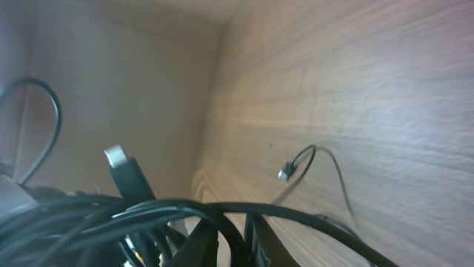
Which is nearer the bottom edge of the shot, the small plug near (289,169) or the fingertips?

the fingertips

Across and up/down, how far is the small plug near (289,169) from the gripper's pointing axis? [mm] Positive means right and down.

(+80, +127)

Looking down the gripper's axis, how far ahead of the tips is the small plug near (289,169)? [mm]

233

